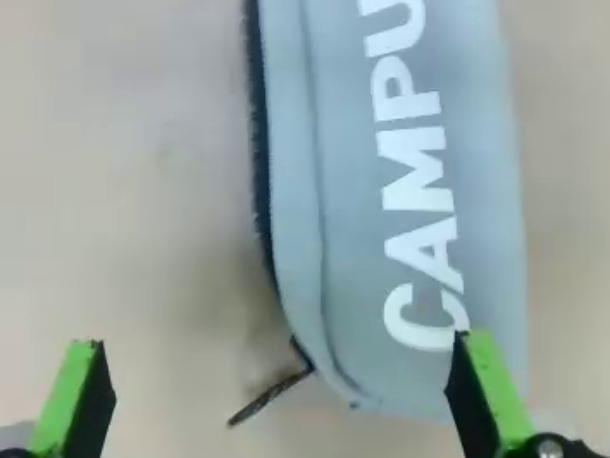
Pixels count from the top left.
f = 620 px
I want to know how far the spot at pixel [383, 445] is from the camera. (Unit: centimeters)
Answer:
30.2
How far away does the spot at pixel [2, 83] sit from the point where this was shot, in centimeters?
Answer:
25.4
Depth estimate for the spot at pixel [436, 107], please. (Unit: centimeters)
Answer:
19.5
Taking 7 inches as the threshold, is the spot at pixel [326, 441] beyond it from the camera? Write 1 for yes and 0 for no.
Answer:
1
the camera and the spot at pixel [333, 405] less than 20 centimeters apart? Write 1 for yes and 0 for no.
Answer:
0
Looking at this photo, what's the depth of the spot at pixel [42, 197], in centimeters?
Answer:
26.5
